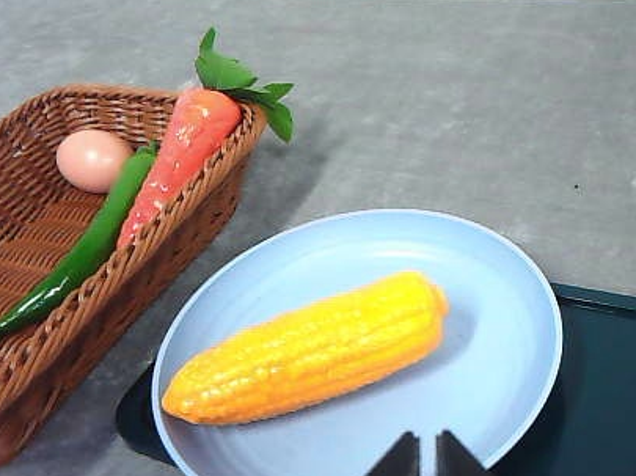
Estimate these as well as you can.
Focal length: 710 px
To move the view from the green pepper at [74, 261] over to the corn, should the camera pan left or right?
right
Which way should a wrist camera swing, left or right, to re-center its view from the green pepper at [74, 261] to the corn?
right
